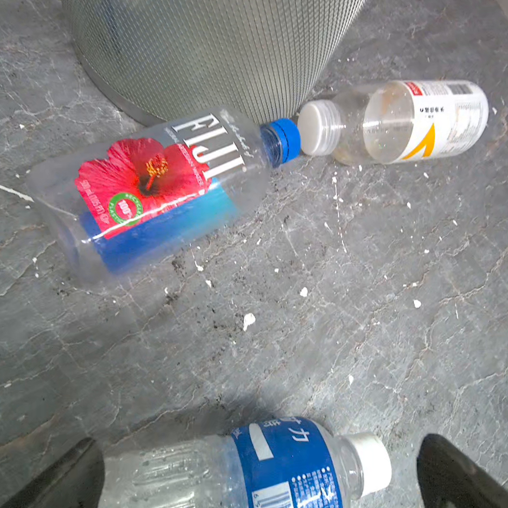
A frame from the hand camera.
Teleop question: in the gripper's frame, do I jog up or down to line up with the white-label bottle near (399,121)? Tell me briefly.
It's up.

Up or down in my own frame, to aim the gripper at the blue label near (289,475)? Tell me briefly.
You'd move down.

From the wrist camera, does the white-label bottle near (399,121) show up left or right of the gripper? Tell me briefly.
The white-label bottle near (399,121) lies to the gripper's right.

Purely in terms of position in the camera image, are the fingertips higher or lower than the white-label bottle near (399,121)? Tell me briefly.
The fingertips are lower in the camera image.

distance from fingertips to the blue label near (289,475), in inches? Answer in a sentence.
Measured at the fingertips, my distance to the blue label near (289,475) is 2.9 in.

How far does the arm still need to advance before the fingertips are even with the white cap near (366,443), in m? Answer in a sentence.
The along-axis distance from the fingertips to the white cap near (366,443) works out to 0.068 m.

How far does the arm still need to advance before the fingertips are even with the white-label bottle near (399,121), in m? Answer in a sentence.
To be level with the white-label bottle near (399,121), the gripper must still advance 0.239 m.

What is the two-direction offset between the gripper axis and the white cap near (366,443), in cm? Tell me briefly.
Shift 6.2 cm to the right and 8.0 cm down.

